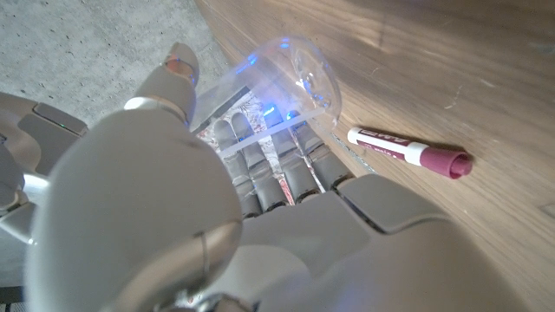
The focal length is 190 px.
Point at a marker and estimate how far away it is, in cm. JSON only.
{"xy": [449, 163], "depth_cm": 13.2}
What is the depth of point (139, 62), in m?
0.698
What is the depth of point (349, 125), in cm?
25.3
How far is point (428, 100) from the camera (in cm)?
13.3
